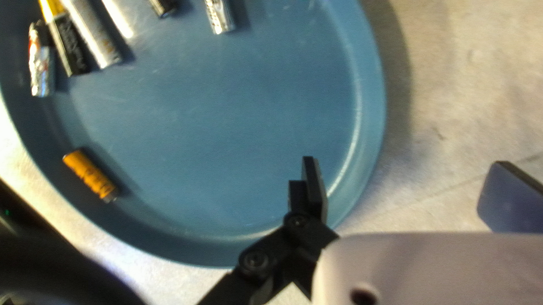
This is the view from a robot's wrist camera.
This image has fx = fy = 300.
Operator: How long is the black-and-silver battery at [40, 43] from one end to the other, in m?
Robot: 0.050 m
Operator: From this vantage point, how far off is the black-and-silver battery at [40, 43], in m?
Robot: 0.189 m
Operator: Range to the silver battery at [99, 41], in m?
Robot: 0.189 m
